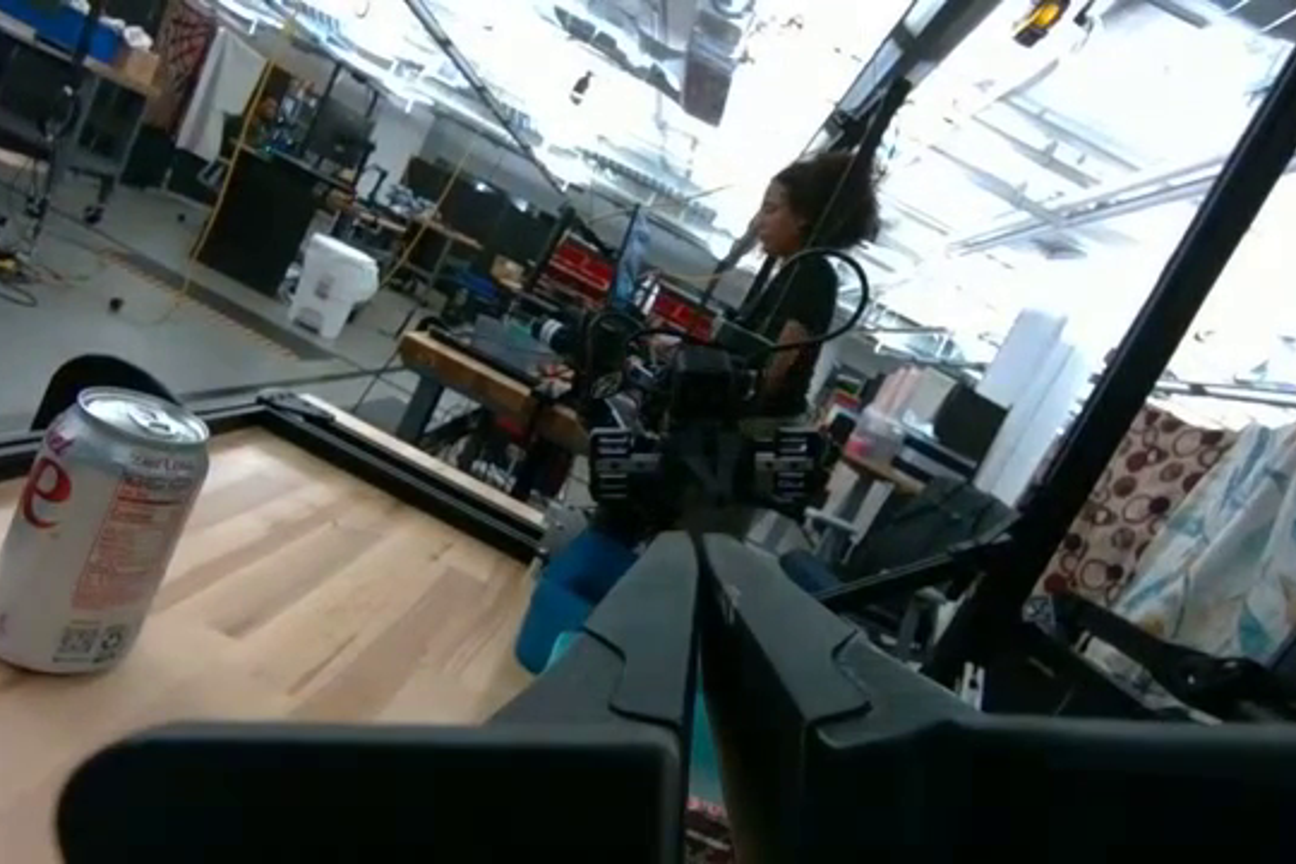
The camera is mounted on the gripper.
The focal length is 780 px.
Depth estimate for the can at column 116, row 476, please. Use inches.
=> 13 inches
